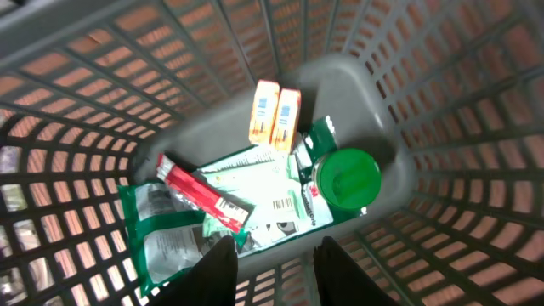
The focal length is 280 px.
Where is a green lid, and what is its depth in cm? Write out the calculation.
Pixel: (348, 177)
Opposite edges: (316, 179), (380, 179)
Span in the image = 380 − 316 = 64 px
Actual span ≈ 6.6 cm
Distance = focal length × actual span ÷ span in the image = 280 × 6.6 ÷ 64 = 28.9 cm
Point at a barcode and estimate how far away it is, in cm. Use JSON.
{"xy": [284, 203], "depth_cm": 34.6}
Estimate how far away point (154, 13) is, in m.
0.173
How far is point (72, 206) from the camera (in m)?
0.285
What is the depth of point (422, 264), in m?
0.229
